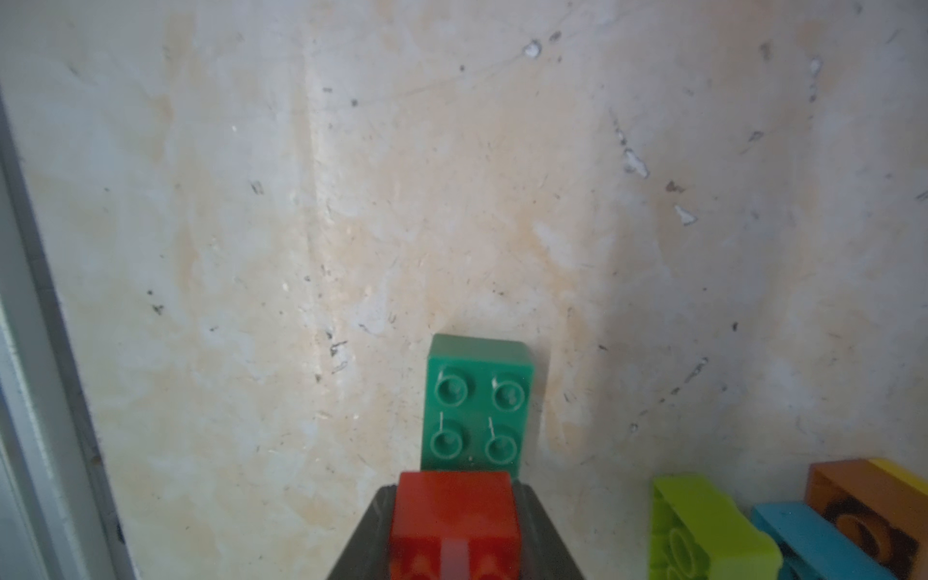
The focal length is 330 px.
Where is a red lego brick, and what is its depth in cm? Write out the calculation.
Position in the image: (456, 538)
Edges: (392, 525), (517, 525)
Apparent size = 517 - 392 = 125 px
Real size ≈ 3.0 cm
Depth = focal length · real size / apparent size = 330 · 3.0 / 125 = 7.9 cm
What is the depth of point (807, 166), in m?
0.098
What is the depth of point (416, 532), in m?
0.076
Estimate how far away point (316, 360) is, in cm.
11.7
